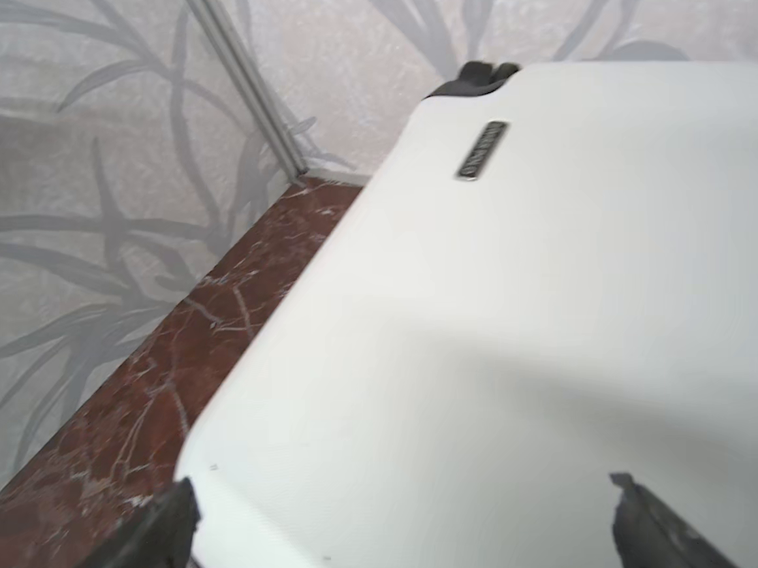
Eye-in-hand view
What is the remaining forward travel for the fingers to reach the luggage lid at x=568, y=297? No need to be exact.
0.11 metres
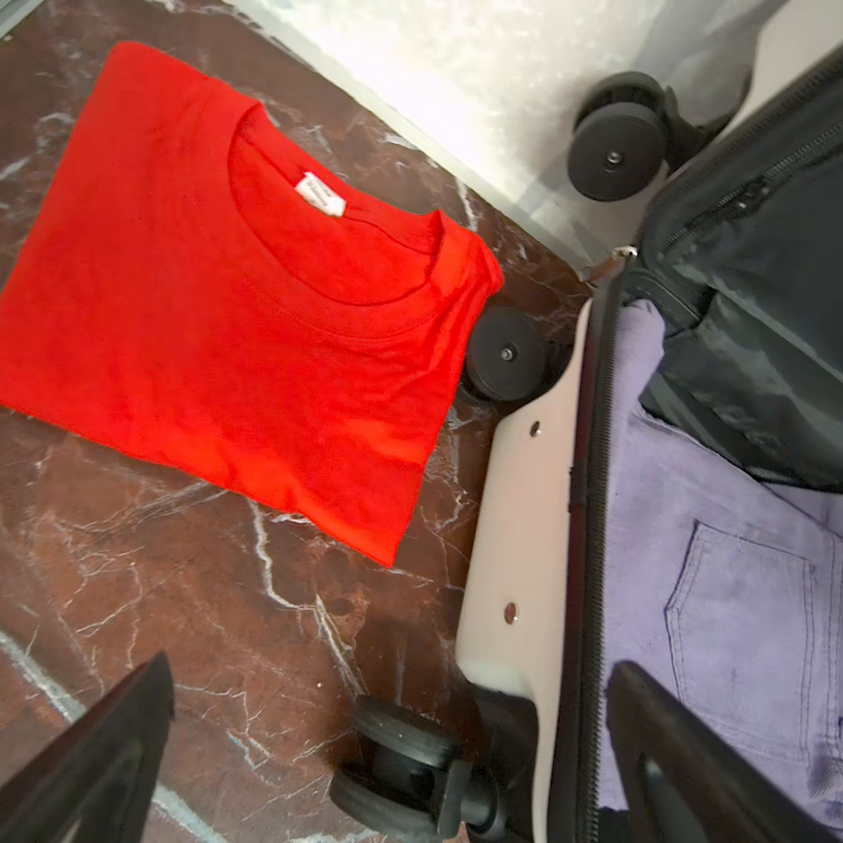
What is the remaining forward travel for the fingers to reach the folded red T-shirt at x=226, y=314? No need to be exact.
0.20 metres
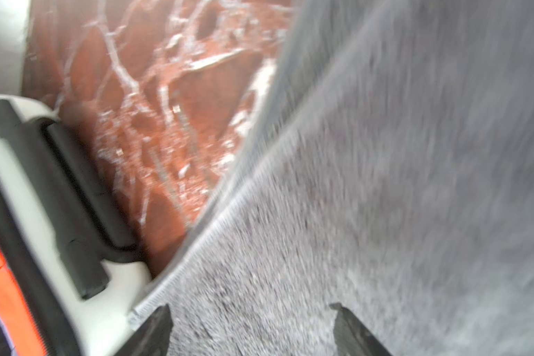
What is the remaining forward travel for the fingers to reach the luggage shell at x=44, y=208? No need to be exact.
0.11 metres
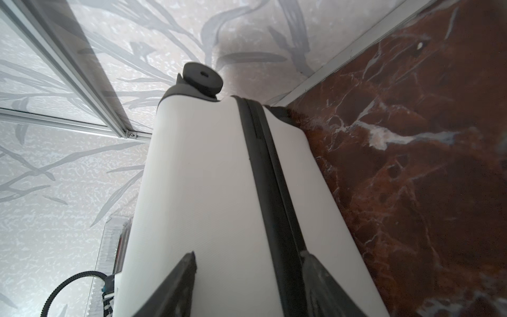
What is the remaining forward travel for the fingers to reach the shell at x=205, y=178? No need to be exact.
0.06 metres
